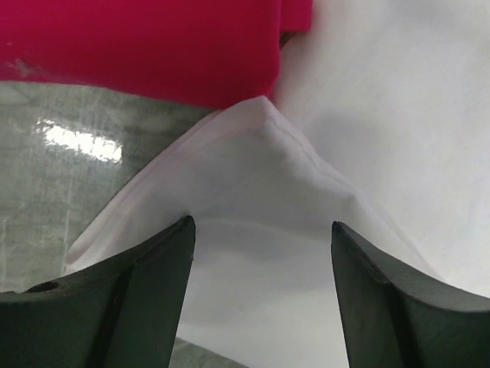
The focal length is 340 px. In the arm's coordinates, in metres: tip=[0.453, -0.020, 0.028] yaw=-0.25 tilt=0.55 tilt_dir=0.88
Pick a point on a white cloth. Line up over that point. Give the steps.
White cloth: at (413, 96)
Going straight down, the gripper lands at: (255, 213)
Gap right in the image ~ 0.074 m
Gap up in the image ~ 0.054 m
Image right, in the arm's axes = (cos(yaw), sin(yaw)) = (cos(-0.25), sin(-0.25)) = (0.969, -0.247)
Image up, in the arm's axes = (-sin(yaw), cos(yaw)) = (0.247, 0.969)
Move = gap right * image right + gap up * image up = 0.074 * (0.969, -0.247) + 0.054 * (0.247, 0.969) = (0.085, 0.034) m
New position = tip + move = (0.453, -0.020) + (0.085, 0.034) = (0.538, 0.014) m
Distance to move = sqrt(0.085**2 + 0.034**2) = 0.092 m
Lined up before the move (within 0.02 m)? 0.092 >= 0.02, so no
